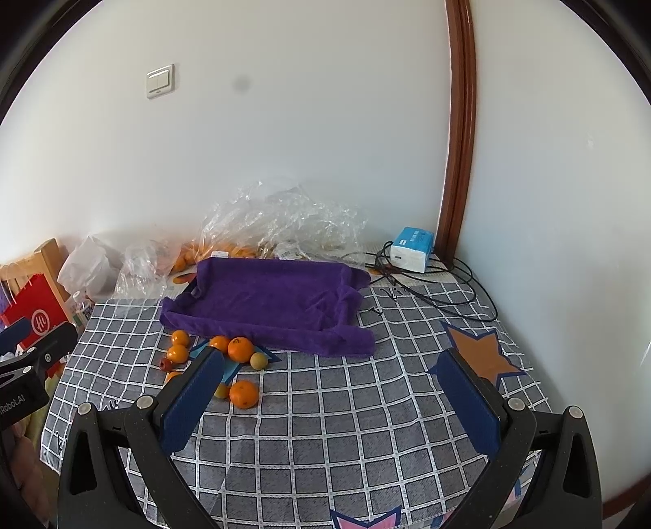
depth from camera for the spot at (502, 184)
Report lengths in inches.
17.8 inches, roughly.
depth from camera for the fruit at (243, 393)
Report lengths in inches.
11.5 inches, roughly.
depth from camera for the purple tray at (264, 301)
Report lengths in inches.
19.0 inches, roughly.
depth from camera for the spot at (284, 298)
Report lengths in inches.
19.3 inches, roughly.
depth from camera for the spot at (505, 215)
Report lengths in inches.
18.1 inches, roughly.
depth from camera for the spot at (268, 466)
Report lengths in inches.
9.1 inches, roughly.
